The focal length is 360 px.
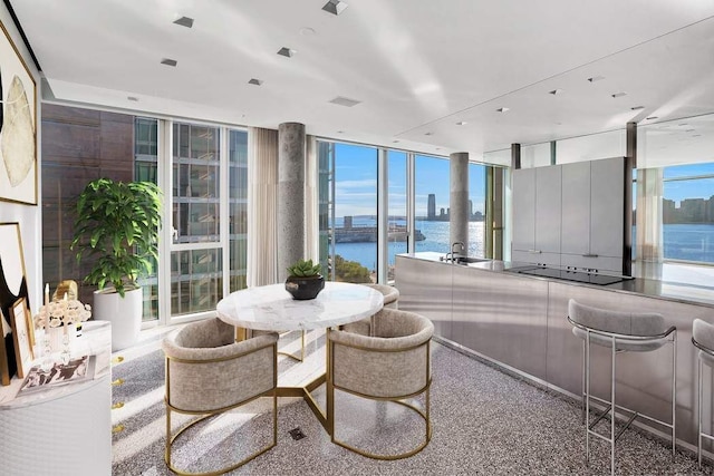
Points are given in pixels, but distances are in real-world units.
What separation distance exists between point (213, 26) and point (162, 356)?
3203mm

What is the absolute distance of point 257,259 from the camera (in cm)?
516

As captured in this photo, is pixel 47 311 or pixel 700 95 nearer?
pixel 47 311

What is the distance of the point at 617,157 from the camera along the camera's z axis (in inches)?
175

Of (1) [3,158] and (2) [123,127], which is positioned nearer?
(1) [3,158]

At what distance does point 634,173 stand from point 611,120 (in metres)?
0.70

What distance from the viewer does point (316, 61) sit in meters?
2.96

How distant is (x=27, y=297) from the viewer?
2066mm

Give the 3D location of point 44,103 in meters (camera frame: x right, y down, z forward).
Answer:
(-3.47, -1.50, 3.97)

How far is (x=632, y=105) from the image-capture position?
12.6ft

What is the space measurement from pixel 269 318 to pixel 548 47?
2772mm

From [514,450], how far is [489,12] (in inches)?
108

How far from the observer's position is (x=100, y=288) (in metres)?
3.90

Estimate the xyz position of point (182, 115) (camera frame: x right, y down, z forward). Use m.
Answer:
(-2.23, -1.57, 4.58)

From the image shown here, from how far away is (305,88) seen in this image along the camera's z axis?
11.7ft

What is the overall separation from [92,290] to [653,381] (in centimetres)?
556

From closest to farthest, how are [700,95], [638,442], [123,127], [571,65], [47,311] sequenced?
[47,311] < [638,442] < [571,65] < [700,95] < [123,127]

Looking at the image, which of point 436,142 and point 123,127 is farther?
point 436,142

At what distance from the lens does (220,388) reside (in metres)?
2.06

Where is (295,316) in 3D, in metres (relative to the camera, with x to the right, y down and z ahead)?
(-0.40, 0.51, 2.34)

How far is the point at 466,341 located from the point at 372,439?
5.91 feet

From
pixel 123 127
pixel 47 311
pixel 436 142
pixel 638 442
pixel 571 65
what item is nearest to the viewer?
pixel 47 311

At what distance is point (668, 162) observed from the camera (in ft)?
14.2
